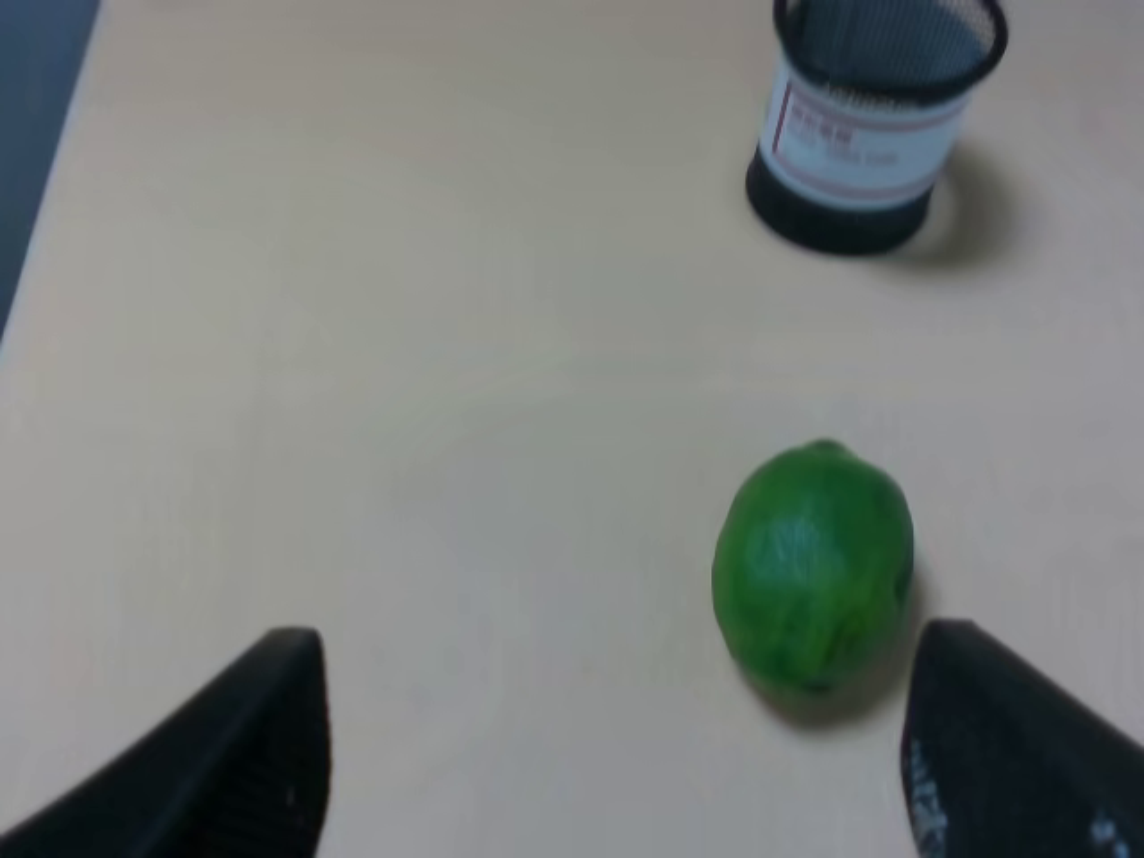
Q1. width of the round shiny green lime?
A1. 2.3 inches

